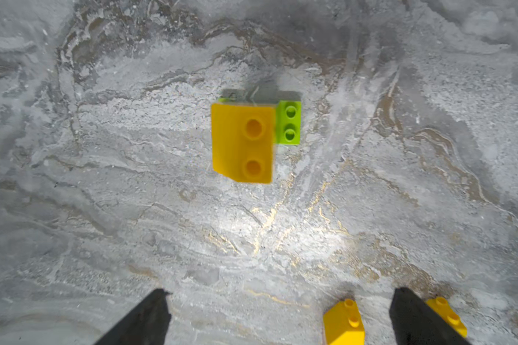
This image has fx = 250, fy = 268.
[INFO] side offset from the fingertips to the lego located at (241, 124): left by 1.8 centimetres
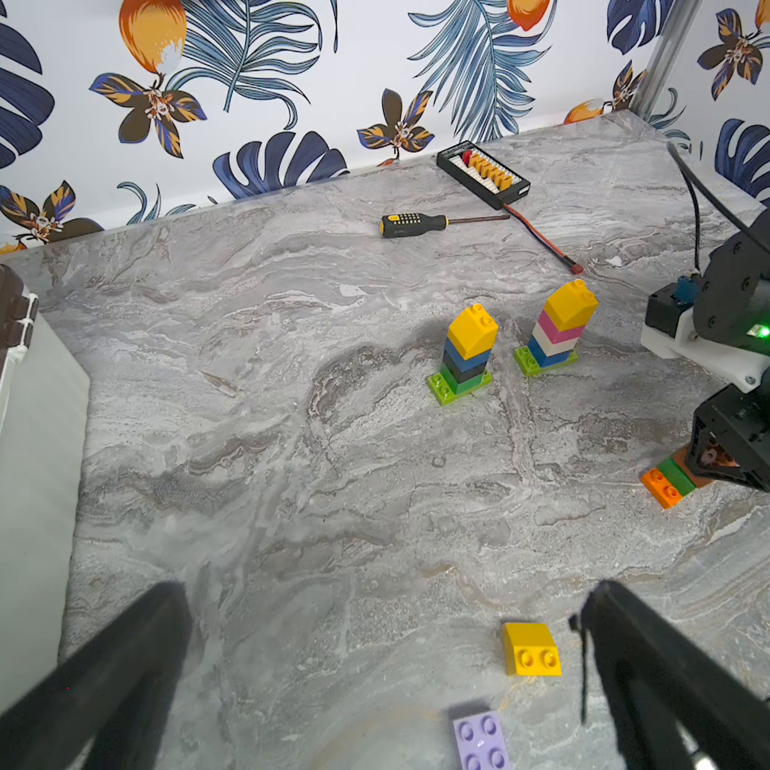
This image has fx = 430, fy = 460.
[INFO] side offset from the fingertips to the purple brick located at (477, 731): right by 6.0 centimetres
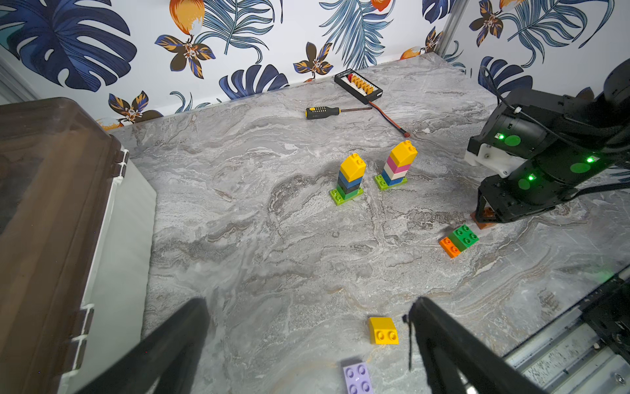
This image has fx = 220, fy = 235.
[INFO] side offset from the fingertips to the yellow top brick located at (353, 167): right by 7.6 centimetres
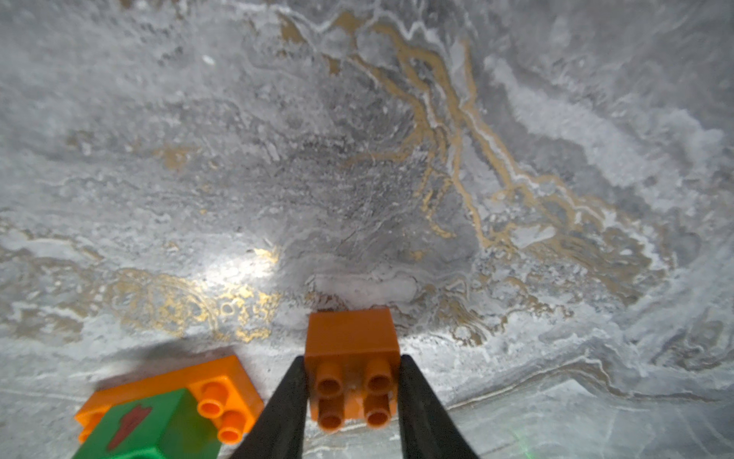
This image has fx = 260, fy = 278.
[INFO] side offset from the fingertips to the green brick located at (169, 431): left by 6.3 centimetres
